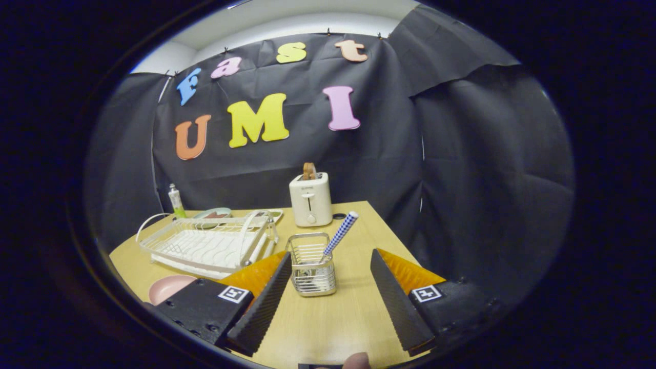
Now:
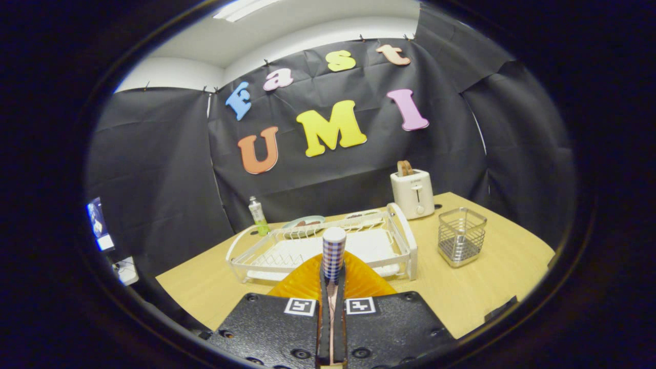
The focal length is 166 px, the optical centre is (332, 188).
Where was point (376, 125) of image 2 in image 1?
[302, 122]
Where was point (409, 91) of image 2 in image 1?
[349, 89]
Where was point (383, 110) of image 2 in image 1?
[314, 106]
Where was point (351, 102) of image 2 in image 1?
[283, 96]
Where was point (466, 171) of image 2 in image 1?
[394, 181]
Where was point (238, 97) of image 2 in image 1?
[188, 82]
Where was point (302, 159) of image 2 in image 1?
[226, 149]
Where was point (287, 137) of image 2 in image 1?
[218, 126]
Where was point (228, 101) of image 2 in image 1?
[179, 86]
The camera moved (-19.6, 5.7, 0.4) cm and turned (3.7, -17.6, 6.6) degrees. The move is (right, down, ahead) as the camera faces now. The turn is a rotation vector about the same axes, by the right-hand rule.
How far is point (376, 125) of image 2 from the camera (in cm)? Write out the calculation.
In image 1: (302, 122)
Lens distortion: too large to triangulate
Estimated depth ≈ 82.1 cm
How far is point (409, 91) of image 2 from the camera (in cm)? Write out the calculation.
In image 1: (349, 89)
Lens distortion: too large to triangulate
Estimated depth ≈ 73.5 cm
